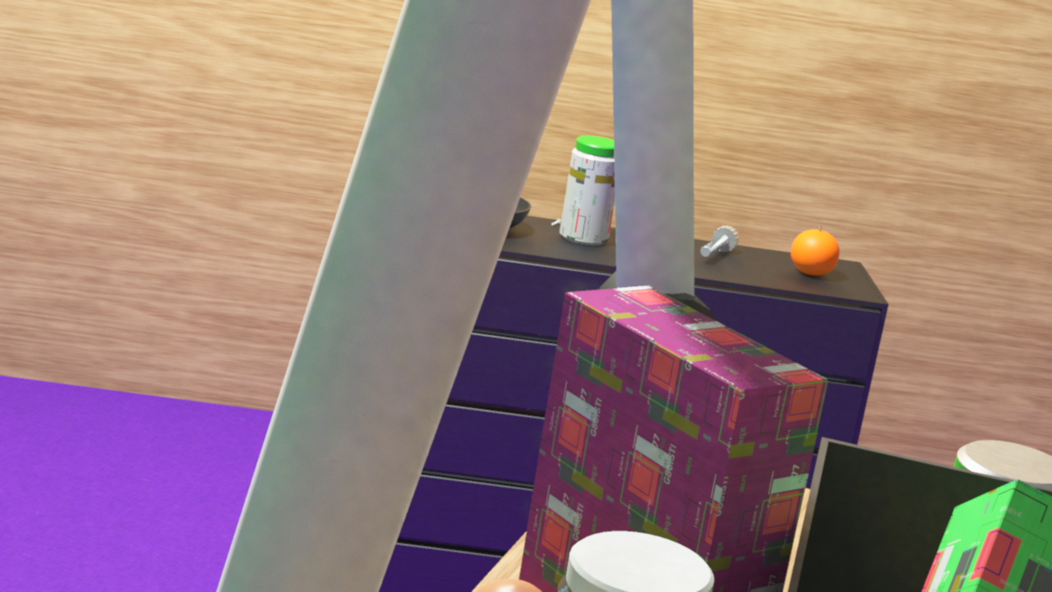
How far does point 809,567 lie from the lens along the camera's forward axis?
3.570ft

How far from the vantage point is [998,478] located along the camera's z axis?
104.6 cm

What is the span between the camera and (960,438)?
10.815ft

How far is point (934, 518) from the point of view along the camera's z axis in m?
1.060

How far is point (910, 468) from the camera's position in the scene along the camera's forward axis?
3.462 ft

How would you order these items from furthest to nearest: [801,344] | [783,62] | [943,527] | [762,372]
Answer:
[783,62], [801,344], [943,527], [762,372]

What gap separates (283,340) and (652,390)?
2.337 m

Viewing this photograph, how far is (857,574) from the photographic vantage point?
1.082 meters

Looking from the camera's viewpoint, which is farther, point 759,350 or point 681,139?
point 681,139

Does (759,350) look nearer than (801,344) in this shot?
Yes

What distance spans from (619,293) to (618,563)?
9.49 inches

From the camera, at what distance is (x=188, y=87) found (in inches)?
120.97

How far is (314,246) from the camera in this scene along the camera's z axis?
316.6 cm

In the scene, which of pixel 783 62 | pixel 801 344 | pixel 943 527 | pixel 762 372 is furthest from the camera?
pixel 783 62

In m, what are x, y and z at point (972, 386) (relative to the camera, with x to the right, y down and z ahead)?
(0.842, 0.171, 3.264)

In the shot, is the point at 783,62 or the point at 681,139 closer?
the point at 681,139

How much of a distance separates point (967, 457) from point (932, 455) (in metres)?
2.269

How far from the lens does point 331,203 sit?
10.305ft

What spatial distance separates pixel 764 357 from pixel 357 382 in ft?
1.400

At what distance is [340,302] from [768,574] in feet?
1.525

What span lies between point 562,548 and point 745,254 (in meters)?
1.640

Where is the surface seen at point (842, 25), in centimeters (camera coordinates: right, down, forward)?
(55.8, -47.6, 305.1)

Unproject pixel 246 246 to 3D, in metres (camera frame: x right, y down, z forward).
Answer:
(-0.510, -0.091, 3.164)
